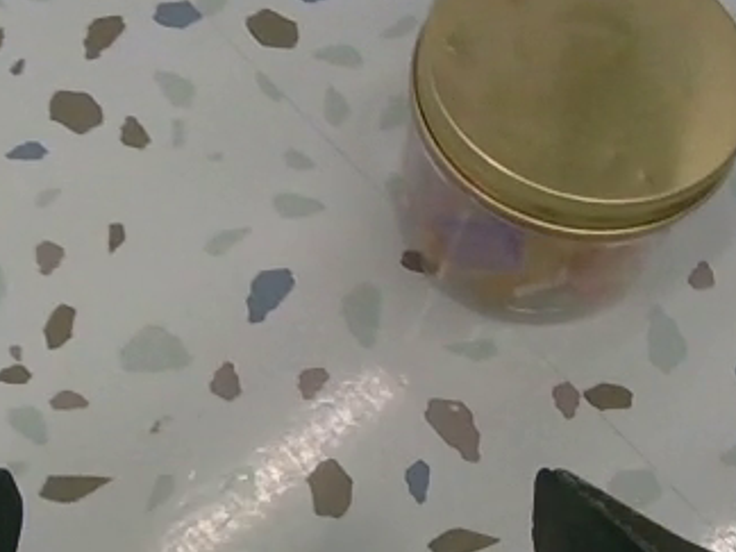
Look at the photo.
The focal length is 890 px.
Prompt: How far to go forward till I'm level with the gold lid?
A. 73 mm B. 107 mm
Response: B.

Prompt: In order to align with the gold lid, should the arm translate left or right?
A. right B. left
Response: A.

